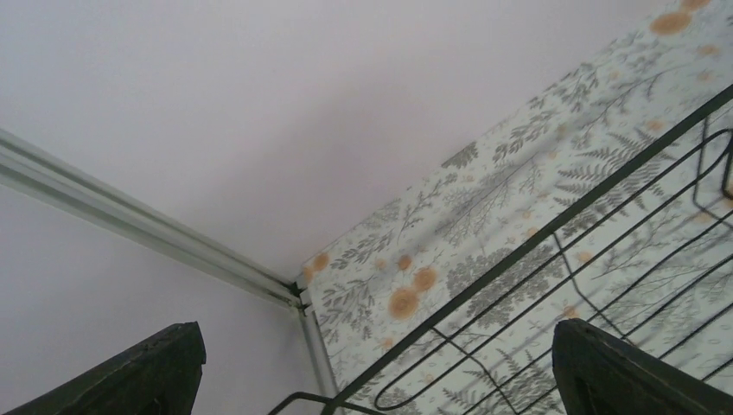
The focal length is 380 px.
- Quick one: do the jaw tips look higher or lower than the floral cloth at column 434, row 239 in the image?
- lower
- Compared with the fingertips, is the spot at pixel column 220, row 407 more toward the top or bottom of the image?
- bottom
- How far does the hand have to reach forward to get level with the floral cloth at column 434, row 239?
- 14.1 inches
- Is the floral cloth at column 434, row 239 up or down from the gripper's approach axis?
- down
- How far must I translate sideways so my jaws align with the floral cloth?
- 3.2 inches right
